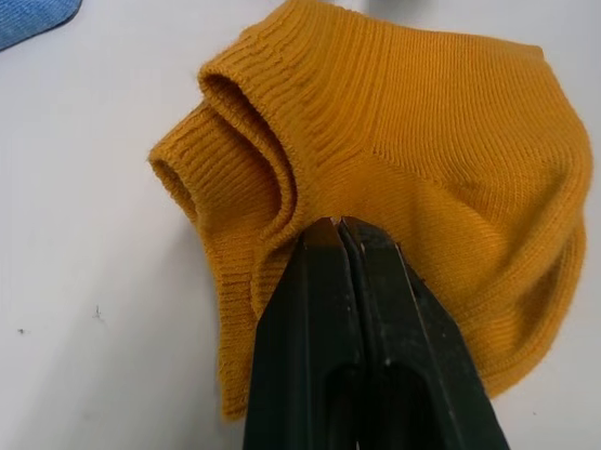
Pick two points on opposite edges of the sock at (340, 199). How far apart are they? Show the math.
Actual span: about 8.6 cm
Edge pixels: (187, 213), (589, 178)
Span in the image = sqrt((589 - 187)^2 + (213 - 178)^2) = 404 px
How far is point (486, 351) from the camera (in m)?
0.08
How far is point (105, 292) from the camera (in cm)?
10.0
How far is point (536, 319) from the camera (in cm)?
8.2
